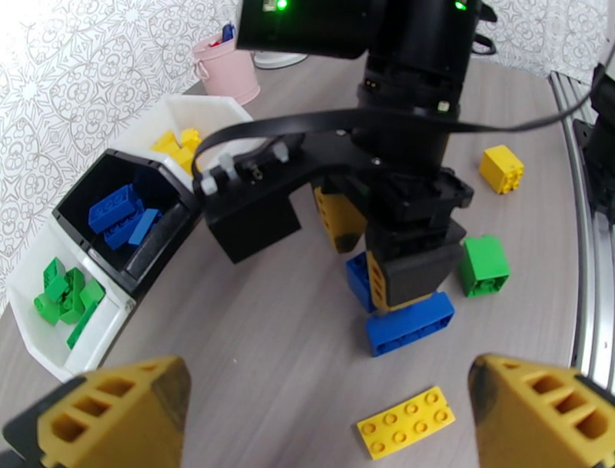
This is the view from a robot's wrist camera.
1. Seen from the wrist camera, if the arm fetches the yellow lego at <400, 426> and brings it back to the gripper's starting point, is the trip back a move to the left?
yes
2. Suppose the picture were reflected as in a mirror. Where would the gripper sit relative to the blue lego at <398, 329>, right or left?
right
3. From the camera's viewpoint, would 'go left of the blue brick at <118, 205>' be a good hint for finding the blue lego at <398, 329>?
no
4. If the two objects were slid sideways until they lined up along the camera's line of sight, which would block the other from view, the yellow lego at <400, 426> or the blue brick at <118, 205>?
the yellow lego
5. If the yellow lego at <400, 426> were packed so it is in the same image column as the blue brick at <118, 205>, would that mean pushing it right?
no
